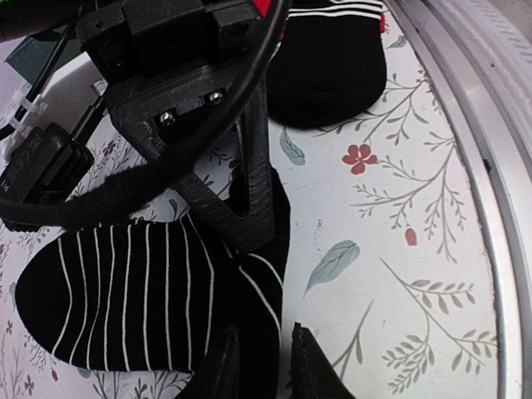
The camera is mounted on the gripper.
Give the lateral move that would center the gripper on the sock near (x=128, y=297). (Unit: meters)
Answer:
0.071 m to the left
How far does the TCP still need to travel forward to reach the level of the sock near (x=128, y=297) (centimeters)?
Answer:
3.2 cm
